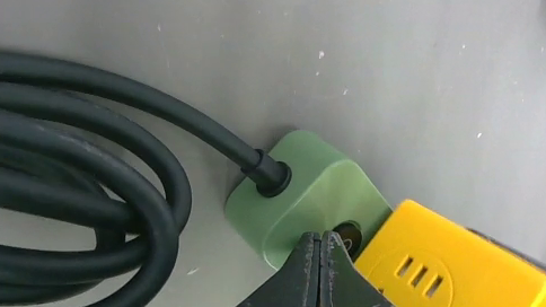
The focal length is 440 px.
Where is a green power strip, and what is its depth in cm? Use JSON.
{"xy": [310, 191], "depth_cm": 14.3}
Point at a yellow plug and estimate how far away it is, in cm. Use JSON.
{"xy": [457, 275], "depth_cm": 13.8}
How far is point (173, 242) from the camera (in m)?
0.116
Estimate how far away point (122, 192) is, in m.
0.105
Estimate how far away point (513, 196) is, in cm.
35.3
